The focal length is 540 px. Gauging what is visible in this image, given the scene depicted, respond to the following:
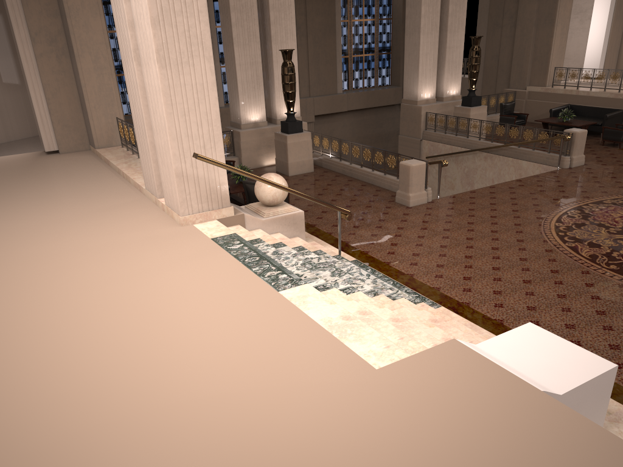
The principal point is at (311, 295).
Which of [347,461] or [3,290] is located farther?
[3,290]

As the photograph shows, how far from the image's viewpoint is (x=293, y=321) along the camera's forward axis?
4601 mm

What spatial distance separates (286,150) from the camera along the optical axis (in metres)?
12.8

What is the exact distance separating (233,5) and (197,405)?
458 inches

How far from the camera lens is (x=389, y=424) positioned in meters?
3.37

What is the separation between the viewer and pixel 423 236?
8965mm

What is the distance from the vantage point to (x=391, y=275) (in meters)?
7.66

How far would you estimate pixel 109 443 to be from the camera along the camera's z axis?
3329mm

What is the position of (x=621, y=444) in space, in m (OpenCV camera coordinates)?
(1.81, 0.87, 3.13)

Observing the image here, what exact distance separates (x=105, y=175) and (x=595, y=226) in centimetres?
865

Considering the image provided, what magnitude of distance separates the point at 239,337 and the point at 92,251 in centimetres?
290

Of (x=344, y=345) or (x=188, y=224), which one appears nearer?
(x=344, y=345)

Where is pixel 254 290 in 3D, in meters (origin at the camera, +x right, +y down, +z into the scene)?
(-0.56, -0.04, 5.18)

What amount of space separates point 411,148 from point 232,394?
14538mm

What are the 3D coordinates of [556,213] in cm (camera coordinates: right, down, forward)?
(446, -149, 976)

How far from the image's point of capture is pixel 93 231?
6.99 metres

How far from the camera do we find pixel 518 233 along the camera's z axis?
8926 mm

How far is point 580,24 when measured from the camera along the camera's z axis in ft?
71.3

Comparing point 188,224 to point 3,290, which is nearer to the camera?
point 3,290

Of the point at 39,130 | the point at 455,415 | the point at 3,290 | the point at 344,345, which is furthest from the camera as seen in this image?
the point at 39,130

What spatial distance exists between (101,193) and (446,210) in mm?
6159

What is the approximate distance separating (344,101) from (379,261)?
51.9 ft

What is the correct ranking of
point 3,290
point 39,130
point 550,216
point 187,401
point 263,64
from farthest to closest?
point 263,64, point 39,130, point 550,216, point 3,290, point 187,401
